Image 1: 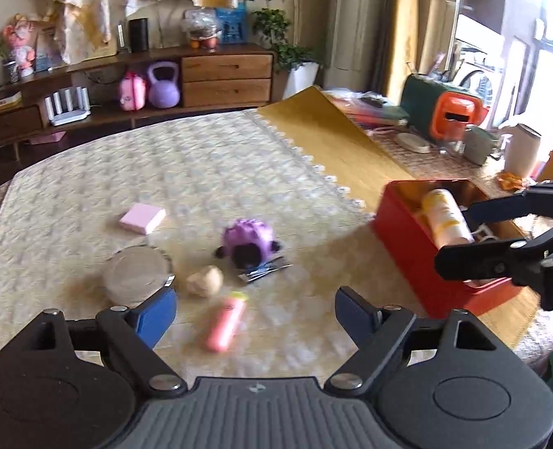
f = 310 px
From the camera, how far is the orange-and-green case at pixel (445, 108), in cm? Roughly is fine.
60
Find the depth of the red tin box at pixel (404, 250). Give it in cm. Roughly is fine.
33
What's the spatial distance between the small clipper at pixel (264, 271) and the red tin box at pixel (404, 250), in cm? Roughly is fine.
16
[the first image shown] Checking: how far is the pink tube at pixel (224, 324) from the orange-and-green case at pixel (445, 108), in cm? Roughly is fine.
66
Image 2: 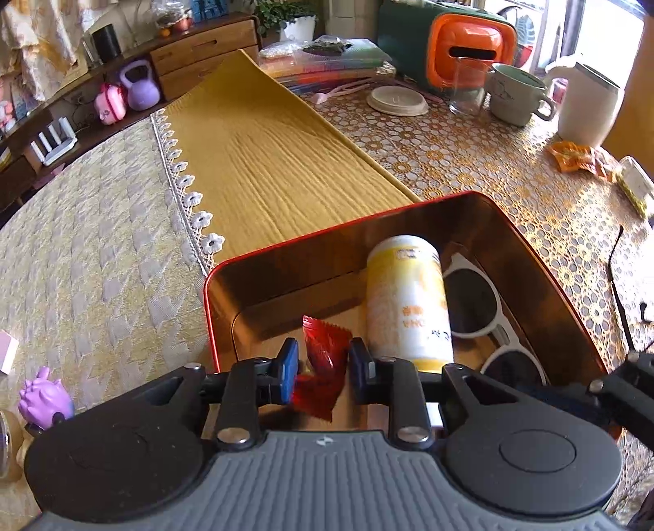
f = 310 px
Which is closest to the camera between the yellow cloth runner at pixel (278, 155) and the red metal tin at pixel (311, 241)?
red metal tin
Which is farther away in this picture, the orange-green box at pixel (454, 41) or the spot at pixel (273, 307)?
orange-green box at pixel (454, 41)
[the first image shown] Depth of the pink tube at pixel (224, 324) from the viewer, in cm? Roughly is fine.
25
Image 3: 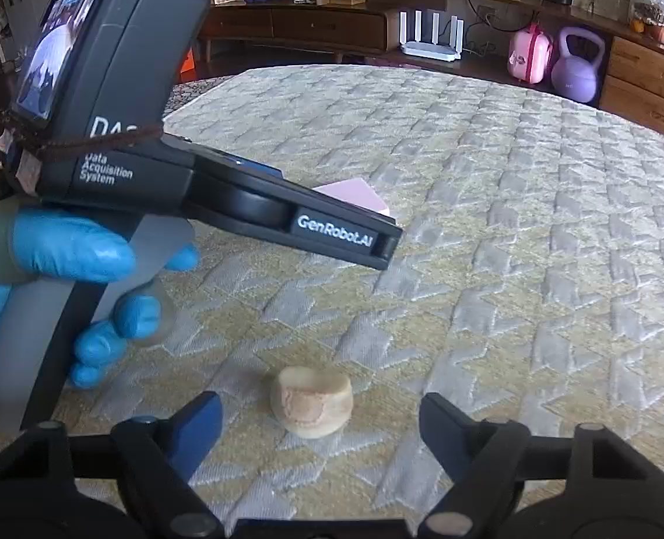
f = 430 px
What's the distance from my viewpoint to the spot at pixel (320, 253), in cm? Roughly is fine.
16
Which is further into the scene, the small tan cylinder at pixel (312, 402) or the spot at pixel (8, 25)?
spot at pixel (8, 25)
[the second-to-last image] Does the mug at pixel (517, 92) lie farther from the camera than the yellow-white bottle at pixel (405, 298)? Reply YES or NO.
YES.
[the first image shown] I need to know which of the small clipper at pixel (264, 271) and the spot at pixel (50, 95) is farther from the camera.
spot at pixel (50, 95)
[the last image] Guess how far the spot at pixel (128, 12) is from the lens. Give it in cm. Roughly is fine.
9
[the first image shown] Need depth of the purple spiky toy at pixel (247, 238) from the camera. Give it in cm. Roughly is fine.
30
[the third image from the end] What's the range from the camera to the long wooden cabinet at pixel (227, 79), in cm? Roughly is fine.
155
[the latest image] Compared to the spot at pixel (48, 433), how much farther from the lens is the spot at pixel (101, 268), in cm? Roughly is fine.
5
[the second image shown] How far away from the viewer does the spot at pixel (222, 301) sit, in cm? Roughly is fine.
16
